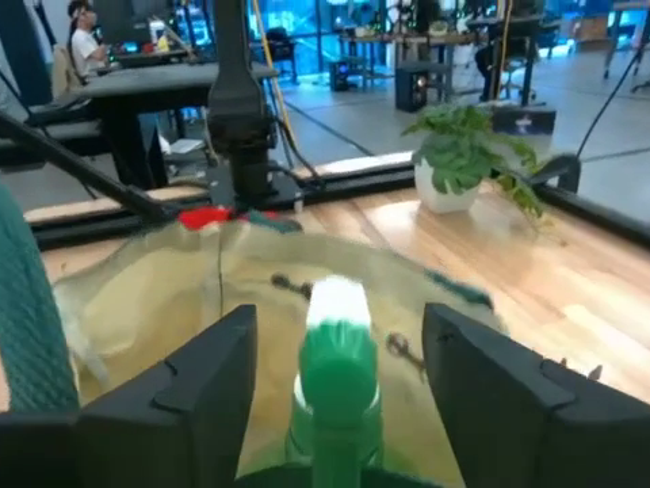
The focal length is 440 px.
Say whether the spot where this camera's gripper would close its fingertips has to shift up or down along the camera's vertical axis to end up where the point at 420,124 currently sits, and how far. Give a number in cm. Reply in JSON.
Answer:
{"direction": "up", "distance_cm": 17.5}

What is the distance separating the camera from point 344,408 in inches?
3.41

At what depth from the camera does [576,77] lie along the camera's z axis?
217.10 inches

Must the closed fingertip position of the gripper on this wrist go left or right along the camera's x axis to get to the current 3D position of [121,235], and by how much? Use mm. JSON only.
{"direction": "left", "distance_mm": 274}

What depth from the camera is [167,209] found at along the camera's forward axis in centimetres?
58.3

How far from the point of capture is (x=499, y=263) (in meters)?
0.47

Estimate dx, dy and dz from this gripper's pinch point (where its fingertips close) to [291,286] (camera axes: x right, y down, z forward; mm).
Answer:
(-20, 0, 93)

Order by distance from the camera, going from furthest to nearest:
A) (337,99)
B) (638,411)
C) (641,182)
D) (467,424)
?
(337,99), (641,182), (467,424), (638,411)

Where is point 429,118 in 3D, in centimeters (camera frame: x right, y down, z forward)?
(12.9, -15.5, 55.2)

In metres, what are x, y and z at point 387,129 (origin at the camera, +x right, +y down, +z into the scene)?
(0.606, -1.116, 4.345)

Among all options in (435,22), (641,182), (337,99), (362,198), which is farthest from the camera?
(337,99)

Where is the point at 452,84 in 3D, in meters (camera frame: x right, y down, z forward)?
(1.387, -1.735, 4.884)

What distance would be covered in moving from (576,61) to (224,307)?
279.59 inches

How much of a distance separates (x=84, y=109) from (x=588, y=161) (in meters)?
3.33

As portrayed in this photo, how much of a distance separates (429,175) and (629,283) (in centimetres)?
23.0

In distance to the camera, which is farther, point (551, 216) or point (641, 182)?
point (641, 182)

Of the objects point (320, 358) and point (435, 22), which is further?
point (435, 22)

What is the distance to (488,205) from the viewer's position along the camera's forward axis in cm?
60.1

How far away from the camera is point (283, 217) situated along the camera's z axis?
0.59 metres

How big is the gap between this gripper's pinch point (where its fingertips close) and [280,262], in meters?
0.10

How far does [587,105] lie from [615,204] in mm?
2605

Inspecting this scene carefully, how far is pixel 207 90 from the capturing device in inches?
37.98

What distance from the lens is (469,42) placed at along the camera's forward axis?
172.33 inches

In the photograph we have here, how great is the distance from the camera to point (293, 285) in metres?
0.20

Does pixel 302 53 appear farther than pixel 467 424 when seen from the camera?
Yes

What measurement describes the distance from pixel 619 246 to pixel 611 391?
498 millimetres

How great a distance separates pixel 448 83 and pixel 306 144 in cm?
180.8
